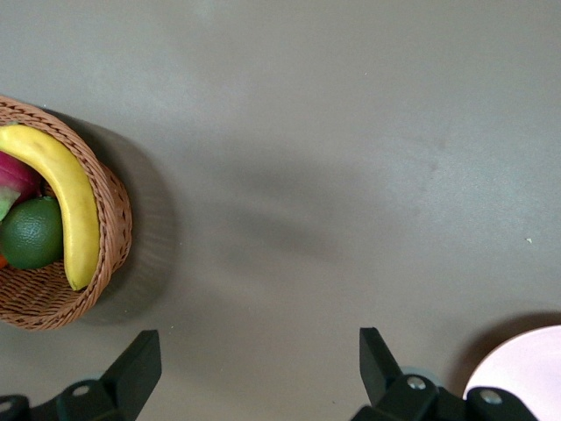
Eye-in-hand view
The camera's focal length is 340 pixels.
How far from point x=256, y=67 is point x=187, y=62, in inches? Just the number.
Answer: 3.2
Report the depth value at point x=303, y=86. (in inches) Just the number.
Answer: 13.7
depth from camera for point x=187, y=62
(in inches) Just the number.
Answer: 14.7
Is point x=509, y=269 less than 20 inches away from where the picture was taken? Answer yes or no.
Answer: yes
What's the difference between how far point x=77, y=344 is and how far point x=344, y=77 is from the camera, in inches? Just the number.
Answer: 4.4
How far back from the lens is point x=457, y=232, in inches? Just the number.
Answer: 12.9
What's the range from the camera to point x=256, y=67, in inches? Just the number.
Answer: 14.0
